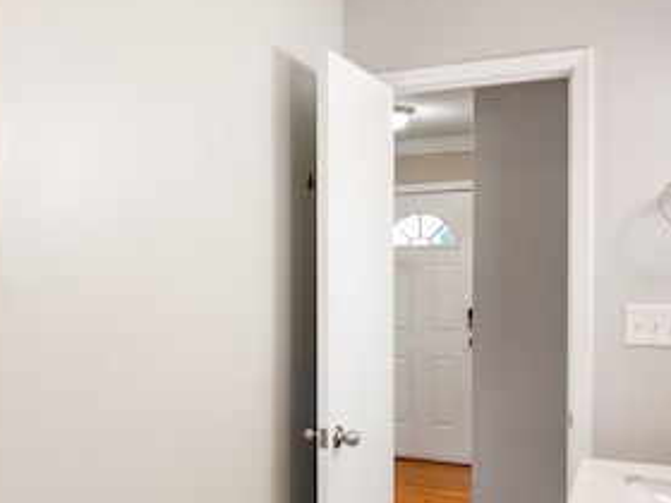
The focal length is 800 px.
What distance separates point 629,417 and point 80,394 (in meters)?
1.86

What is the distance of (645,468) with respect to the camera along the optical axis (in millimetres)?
2454

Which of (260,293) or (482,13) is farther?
(482,13)

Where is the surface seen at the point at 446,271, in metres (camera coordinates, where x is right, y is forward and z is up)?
(0.77, 6.09, -0.15)

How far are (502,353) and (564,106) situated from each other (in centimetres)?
113

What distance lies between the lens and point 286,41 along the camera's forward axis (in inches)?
97.3

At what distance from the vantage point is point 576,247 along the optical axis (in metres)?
2.72

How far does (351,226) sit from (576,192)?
762mm

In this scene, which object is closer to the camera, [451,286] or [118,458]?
[118,458]

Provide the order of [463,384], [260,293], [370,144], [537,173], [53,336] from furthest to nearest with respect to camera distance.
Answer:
[463,384] → [537,173] → [370,144] → [260,293] → [53,336]

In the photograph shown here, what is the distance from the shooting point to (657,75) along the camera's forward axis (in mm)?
2686

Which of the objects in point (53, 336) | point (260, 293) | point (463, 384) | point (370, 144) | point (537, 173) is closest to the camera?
point (53, 336)

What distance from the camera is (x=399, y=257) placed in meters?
6.19

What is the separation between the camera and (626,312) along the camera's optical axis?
8.82 ft

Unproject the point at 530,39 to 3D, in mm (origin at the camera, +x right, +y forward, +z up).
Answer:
(617, 2804, 692)

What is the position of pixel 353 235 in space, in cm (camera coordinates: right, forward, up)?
(4, 250, 5)

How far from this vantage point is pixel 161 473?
67.3 inches

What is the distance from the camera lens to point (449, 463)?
19.7ft

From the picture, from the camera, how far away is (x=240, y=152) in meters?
2.14

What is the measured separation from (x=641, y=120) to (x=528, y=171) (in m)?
1.16

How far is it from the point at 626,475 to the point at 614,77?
1.22m

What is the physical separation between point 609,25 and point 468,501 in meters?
3.22
